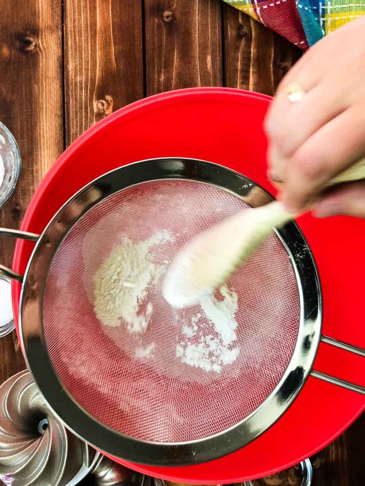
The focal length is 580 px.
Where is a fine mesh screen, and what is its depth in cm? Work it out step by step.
Location: (164, 339)
Endpoints: (82, 219), (247, 413)
Apparent size = sqrt((247 - 82)**2 + (413 - 219)**2) = 255 px
Physical size ~ 19.0 cm
Distance = focal length * physical size / apparent size = 580 * 19.0 / 255 = 43.2 cm
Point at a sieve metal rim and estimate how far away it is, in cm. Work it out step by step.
Location: (51, 376)
Endpoints: (80, 191), (245, 444)
Apparent size = sqrt((245 - 80)**2 + (444 - 191)**2) = 302 px
Physical size ~ 20.7 cm
Distance = focal length * physical size / apparent size = 580 * 20.7 / 302 = 39.8 cm
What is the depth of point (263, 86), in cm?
50.3
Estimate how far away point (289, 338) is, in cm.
42.1
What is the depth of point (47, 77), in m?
0.492
